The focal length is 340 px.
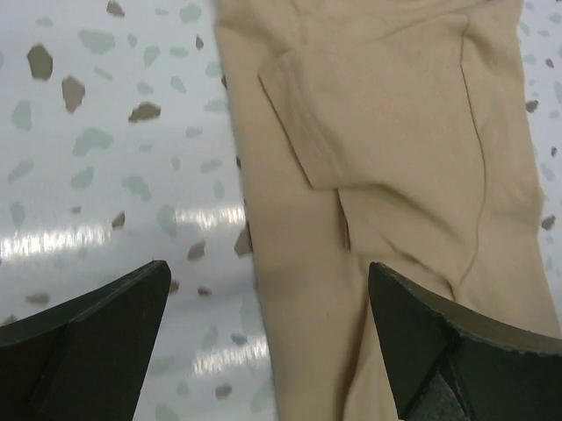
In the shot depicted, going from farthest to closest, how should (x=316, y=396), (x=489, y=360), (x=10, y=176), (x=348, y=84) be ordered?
(x=348, y=84)
(x=316, y=396)
(x=10, y=176)
(x=489, y=360)

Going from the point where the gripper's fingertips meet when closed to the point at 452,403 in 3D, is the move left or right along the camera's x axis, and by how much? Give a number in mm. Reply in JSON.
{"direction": "right", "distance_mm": 45}

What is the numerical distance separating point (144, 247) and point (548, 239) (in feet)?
1.098

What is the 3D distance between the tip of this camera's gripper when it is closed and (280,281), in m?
0.078

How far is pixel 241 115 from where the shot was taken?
224 millimetres

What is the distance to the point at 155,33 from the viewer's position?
21.2 centimetres

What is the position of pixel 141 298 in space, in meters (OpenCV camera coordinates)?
(-0.051, 0.030, 0.119)

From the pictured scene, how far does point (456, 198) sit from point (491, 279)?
0.238ft

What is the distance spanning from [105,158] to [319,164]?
0.428 ft

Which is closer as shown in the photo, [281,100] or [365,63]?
[281,100]

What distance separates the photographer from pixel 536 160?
305 millimetres

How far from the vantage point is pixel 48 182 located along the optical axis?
18.8 cm

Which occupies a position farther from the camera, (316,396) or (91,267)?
(316,396)

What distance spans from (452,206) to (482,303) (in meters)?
0.080

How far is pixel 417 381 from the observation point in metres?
0.095

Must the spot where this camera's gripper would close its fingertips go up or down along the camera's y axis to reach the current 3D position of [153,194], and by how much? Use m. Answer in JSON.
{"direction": "up", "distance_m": 0.036}

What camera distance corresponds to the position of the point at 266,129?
0.751ft

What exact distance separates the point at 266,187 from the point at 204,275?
69mm

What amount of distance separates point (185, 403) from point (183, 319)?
0.050 m

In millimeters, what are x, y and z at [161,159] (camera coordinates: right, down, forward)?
(-76, -33, 208)

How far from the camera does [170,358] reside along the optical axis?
201 mm

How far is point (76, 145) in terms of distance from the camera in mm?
194

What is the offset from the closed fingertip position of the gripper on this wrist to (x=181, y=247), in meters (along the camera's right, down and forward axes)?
(-0.056, -0.004, 0.059)

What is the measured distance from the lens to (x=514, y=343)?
2.59 inches

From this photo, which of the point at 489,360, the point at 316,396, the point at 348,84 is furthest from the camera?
the point at 348,84

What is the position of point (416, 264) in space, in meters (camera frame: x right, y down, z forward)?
(0.098, 0.038, 0.256)

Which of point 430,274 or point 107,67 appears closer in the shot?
point 107,67
